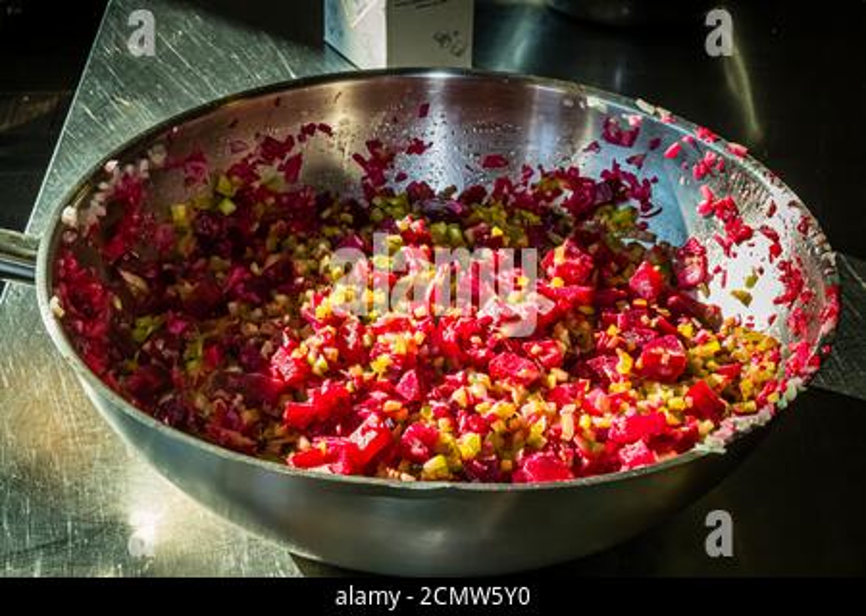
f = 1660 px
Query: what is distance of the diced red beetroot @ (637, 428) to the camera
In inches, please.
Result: 23 in, roughly.
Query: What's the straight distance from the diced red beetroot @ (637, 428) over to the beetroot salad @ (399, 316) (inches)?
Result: Close to 5 in.
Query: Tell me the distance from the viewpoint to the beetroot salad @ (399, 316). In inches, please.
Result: 26 in, roughly.
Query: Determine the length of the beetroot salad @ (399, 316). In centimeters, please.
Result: Best guess, 29 cm.
